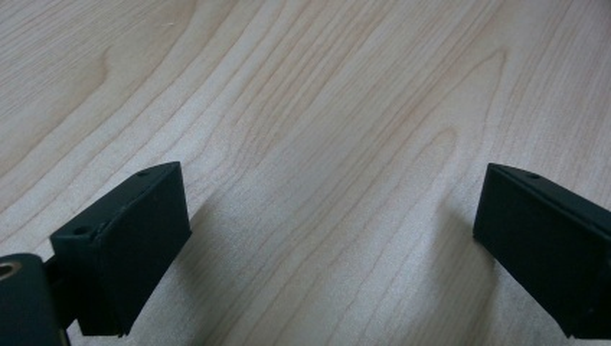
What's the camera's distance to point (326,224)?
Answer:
Approx. 10.0 centimetres.
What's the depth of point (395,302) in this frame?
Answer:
Approx. 9.1 centimetres.
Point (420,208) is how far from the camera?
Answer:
Approx. 10.3 centimetres.
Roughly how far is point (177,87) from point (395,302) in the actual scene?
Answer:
Approx. 10.9 centimetres.
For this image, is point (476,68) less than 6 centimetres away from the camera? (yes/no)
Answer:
No.
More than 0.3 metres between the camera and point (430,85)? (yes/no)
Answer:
No.
